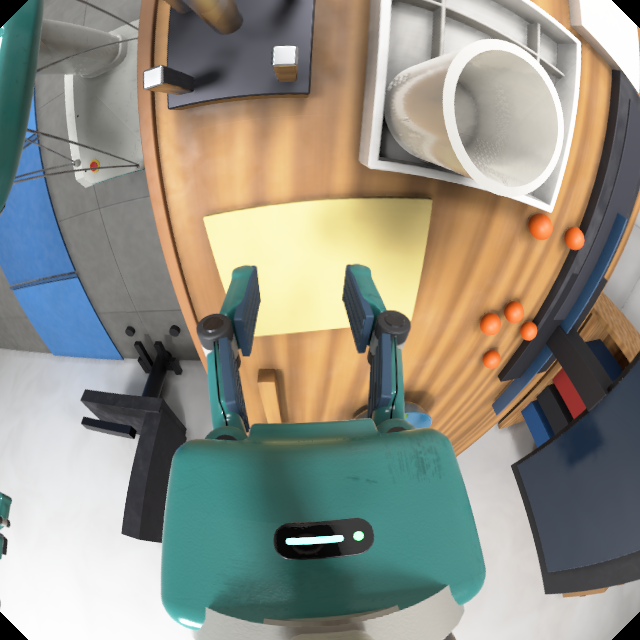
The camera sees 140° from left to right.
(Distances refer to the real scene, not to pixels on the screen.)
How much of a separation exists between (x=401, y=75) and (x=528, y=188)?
0.11m

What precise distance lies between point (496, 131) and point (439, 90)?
9.3 cm

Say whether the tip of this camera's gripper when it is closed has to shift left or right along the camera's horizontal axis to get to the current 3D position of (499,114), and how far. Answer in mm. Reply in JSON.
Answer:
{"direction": "right", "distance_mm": 138}

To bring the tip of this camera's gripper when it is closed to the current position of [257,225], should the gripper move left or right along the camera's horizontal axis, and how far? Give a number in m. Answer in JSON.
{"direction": "left", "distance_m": 0.048}

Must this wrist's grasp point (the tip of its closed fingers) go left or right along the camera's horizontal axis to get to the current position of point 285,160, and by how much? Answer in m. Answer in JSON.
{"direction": "left", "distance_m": 0.020}

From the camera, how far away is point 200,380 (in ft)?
4.48

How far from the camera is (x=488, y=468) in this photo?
997 mm

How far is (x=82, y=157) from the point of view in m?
0.47

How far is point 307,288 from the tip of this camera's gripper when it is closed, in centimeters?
14.4

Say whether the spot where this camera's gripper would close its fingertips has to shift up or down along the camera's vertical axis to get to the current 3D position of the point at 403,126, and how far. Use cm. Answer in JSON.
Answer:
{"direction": "up", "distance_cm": 11.5}

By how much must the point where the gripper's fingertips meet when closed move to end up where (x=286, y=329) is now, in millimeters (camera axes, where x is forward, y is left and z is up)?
(180, 31, -24)

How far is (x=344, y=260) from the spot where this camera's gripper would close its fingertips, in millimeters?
136

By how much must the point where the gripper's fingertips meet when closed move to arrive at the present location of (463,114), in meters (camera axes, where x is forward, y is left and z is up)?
(0.002, -0.122, 0.149)

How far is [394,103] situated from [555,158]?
110mm

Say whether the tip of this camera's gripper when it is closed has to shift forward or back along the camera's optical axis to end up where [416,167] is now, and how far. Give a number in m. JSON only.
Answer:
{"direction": "forward", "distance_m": 0.034}

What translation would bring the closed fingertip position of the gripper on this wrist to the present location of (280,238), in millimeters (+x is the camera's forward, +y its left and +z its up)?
(101, 28, 65)

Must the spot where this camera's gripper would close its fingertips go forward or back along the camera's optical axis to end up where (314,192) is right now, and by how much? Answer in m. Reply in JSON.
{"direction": "forward", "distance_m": 0.081}

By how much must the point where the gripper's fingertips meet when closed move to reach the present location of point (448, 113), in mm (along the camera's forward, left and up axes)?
(-55, -67, 80)

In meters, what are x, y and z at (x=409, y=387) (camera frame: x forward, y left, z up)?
(0.450, -0.165, -0.124)

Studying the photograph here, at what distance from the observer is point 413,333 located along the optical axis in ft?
1.16
